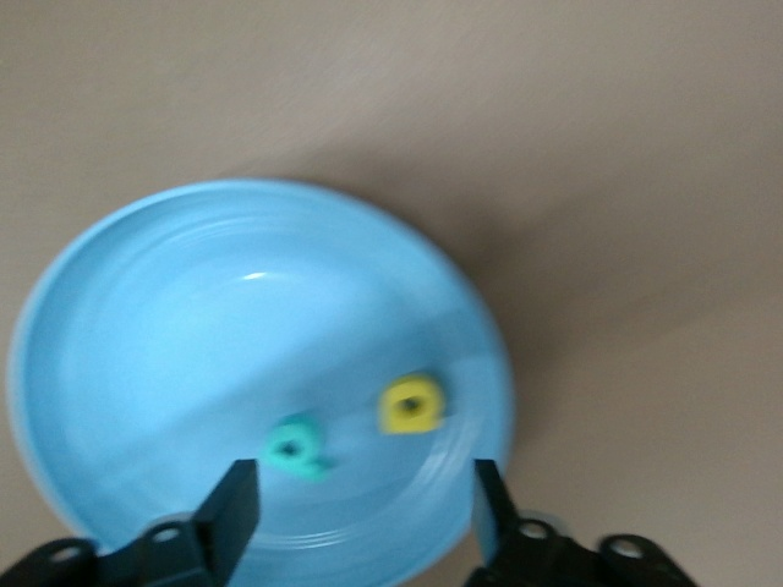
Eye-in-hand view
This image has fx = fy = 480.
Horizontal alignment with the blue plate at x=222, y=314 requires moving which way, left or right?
Left.

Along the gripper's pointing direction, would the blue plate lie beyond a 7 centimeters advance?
No.

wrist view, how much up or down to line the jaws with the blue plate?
Up: 5.2 centimeters.

